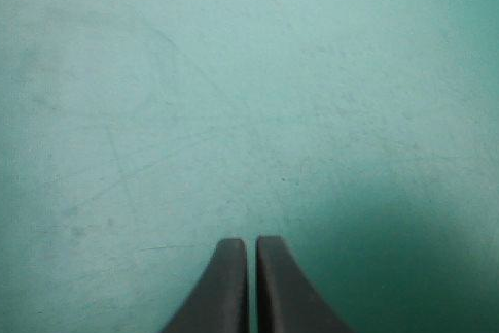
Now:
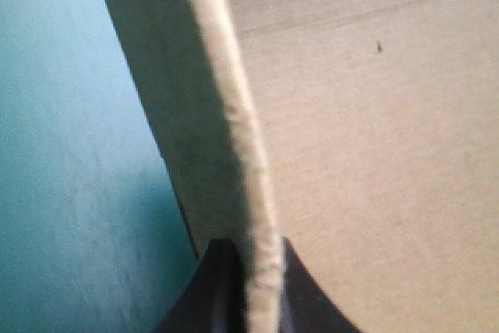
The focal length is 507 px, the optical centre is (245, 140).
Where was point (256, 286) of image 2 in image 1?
moved
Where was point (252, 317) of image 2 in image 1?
moved
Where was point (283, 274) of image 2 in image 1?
moved
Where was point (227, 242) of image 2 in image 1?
on the gripper
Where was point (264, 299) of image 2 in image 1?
moved
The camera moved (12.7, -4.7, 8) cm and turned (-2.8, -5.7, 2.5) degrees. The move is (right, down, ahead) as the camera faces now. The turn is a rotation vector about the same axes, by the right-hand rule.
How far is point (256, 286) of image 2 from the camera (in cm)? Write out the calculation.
Match in image 1: it moved, so can't triangulate
Depth by eye: about 9.0 cm
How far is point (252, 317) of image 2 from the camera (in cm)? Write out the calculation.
Match in image 1: it moved, so can't triangulate
Depth by eye: about 8.7 cm
